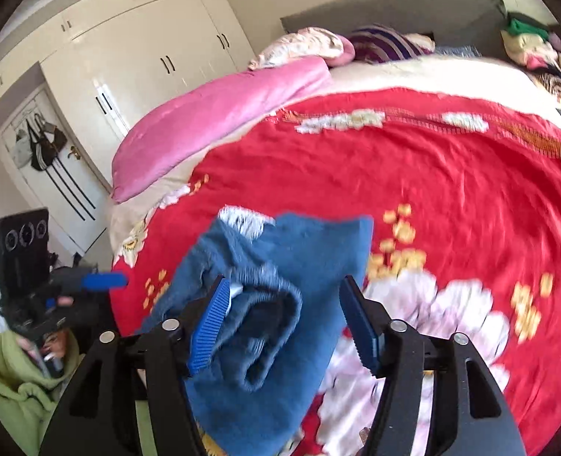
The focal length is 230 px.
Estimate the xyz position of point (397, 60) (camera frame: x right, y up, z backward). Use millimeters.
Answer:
(691, 995, -948)

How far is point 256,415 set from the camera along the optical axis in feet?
0.421

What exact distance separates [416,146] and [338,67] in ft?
4.172

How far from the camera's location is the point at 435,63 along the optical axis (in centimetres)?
72.5

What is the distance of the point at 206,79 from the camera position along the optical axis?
2.138m

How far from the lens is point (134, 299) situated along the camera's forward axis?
0.311 metres

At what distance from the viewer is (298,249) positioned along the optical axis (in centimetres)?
20.2

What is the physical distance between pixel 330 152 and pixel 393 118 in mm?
169

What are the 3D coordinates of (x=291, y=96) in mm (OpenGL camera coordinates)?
(45, 531, -812)

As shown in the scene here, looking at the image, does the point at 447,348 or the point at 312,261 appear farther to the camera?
the point at 312,261

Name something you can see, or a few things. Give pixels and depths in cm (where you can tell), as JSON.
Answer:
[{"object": "pants", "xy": [283, 323], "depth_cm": 15.9}, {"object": "door", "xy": [56, 167]}, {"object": "pink quilt", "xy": [215, 115], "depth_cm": 73.3}]

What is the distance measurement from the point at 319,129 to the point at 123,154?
80.8 centimetres

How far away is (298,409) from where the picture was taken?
4.85 inches

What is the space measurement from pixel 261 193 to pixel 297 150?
114mm

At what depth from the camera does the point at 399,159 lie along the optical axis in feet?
0.912

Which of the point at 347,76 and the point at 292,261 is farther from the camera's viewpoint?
the point at 347,76

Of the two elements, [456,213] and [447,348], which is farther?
[456,213]

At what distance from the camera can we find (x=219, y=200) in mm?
388
